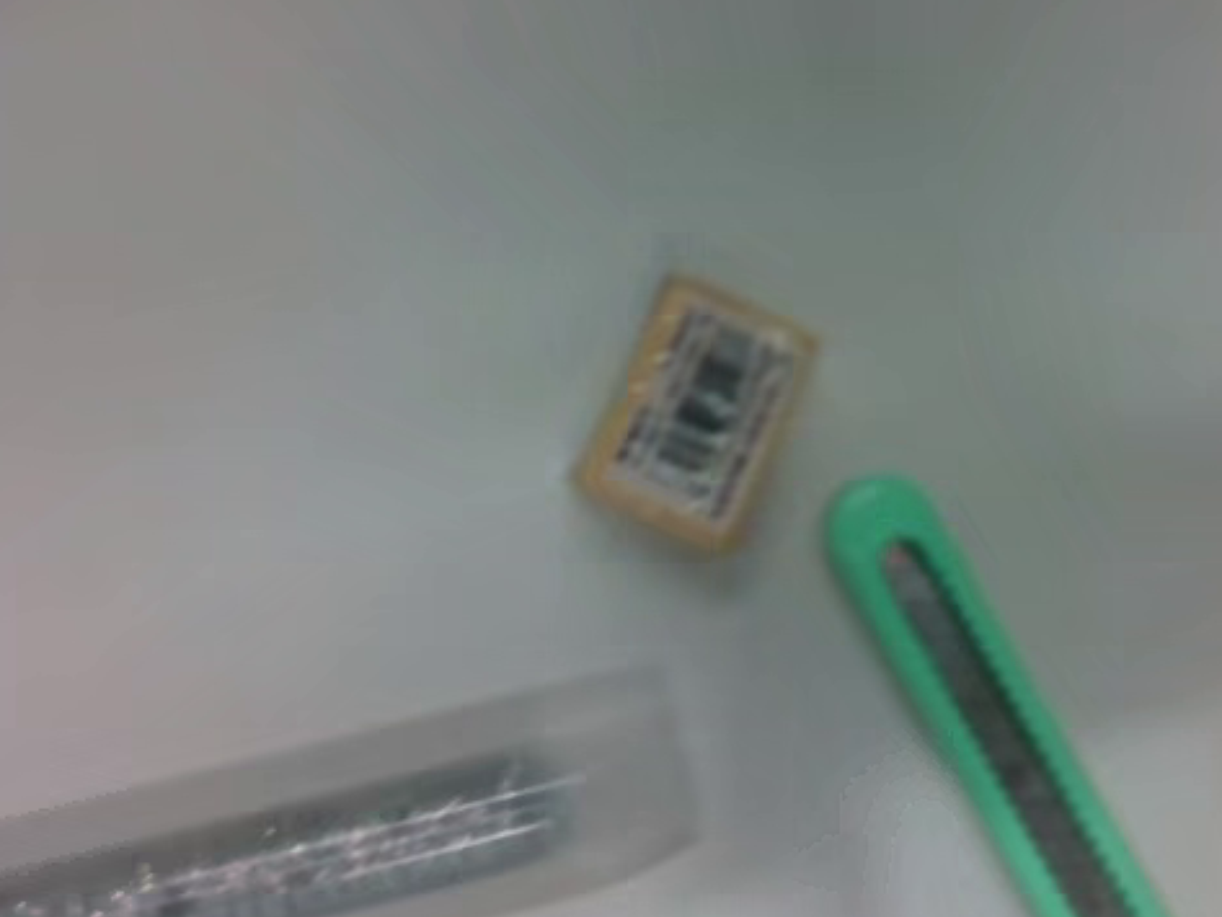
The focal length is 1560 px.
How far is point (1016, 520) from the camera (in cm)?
21.6
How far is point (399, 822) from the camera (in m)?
0.191
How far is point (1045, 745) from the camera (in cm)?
20.8
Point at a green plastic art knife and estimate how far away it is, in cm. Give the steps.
Position in the image: (1099, 913)
Endpoints: (955, 769), (1049, 715)
Span in the image = √((1049 - 955)² + (769 - 715)²) = 108 px
Real span ≈ 1.5 cm
Distance from the camera = focal length · real span / span in the image = 1560 · 1.5 / 108 = 21.7 cm
